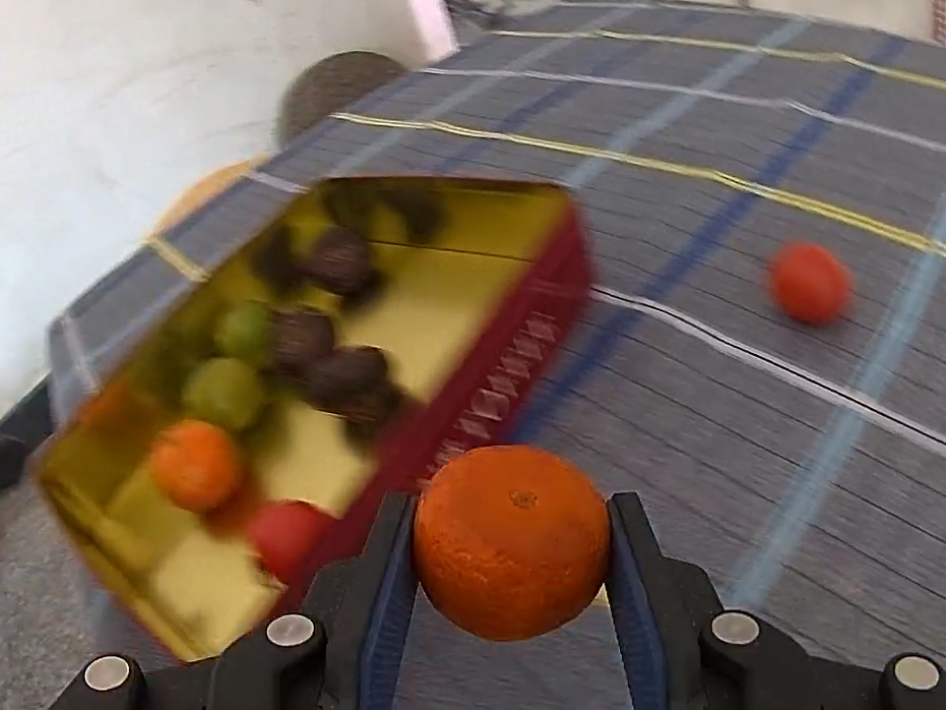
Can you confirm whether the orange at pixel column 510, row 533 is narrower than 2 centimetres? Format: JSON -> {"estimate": false}
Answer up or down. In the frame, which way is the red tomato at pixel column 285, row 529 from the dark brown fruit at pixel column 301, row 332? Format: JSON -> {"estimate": "down"}
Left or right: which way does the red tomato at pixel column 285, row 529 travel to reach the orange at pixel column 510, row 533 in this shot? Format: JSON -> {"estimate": "right"}
